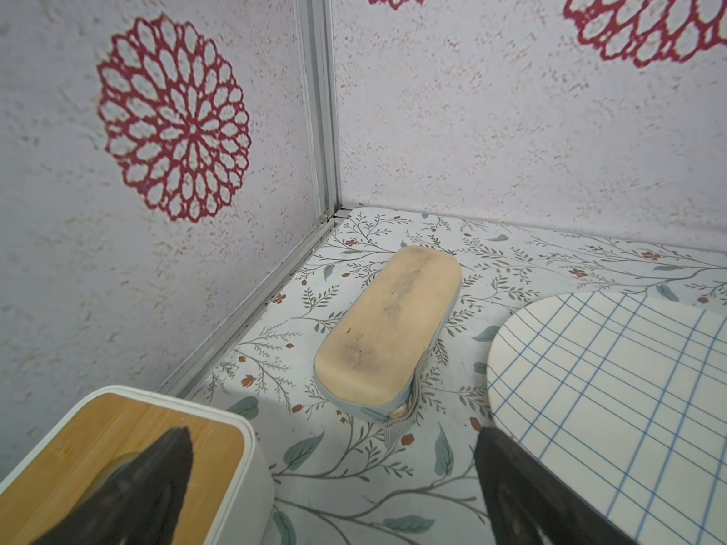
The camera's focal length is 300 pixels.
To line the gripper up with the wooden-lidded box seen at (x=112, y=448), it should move 11.8 centimeters left and 6.7 centimeters down.
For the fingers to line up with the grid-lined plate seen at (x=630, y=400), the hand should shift 21.1 centimeters right.
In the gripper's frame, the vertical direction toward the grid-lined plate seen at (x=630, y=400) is down.
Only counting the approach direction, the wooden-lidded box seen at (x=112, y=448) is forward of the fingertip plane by 4.7 centimeters.
